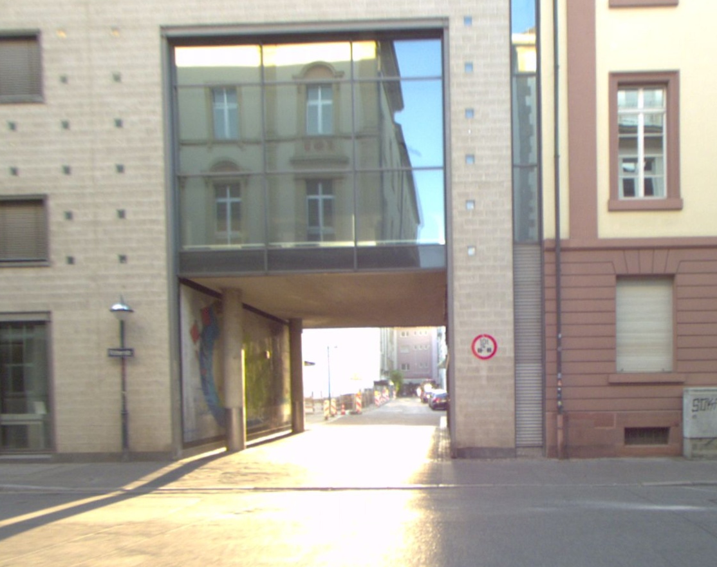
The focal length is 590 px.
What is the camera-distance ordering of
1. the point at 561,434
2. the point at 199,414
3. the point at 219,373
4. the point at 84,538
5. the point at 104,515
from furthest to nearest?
the point at 219,373
the point at 199,414
the point at 561,434
the point at 104,515
the point at 84,538

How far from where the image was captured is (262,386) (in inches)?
774

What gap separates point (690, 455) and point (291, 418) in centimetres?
1523

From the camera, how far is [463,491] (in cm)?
992

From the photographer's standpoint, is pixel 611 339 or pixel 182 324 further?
pixel 182 324

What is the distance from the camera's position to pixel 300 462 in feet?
44.0

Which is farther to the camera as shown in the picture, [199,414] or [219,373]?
[219,373]

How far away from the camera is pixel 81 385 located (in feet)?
46.6

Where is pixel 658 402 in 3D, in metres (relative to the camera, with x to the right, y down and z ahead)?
(6.52, 2.50, 11.85)

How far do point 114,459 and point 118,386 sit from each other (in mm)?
1660

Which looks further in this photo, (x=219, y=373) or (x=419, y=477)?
(x=219, y=373)

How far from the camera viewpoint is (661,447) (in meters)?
11.8

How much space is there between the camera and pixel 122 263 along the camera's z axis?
575 inches

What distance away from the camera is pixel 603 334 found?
12.3 meters

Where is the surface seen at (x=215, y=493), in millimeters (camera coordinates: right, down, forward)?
(-2627, 3857, 10622)

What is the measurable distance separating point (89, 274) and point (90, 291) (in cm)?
39

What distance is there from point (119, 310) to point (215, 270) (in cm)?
217

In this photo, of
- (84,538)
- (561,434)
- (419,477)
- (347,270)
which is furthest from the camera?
(347,270)

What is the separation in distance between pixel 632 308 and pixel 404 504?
7.08 meters

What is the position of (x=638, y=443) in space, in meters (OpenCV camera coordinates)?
(6.18, 3.46, 11.91)

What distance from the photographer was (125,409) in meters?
13.6

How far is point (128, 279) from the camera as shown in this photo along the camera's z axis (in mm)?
14100

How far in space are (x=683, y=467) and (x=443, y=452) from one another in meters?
5.91
